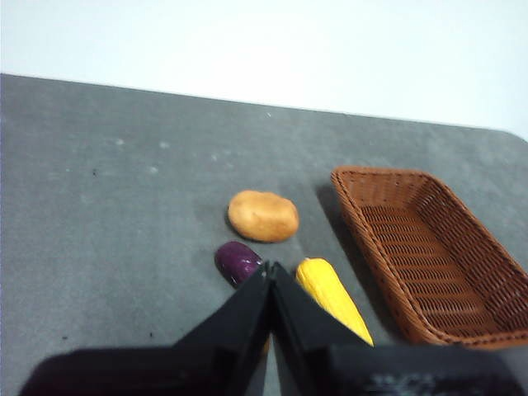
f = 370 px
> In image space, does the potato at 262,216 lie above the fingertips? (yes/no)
Yes
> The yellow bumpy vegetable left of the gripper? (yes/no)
No
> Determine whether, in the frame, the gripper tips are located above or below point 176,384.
Above
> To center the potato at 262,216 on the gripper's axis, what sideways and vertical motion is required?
9 millimeters to the left and 104 millimeters down
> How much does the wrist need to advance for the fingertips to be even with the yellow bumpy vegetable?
233 millimeters
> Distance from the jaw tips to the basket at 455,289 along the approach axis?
294 millimeters
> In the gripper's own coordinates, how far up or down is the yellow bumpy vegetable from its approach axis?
150 millimeters down
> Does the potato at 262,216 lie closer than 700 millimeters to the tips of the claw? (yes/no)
Yes
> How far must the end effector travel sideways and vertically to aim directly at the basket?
236 millimeters to the right and 204 millimeters down
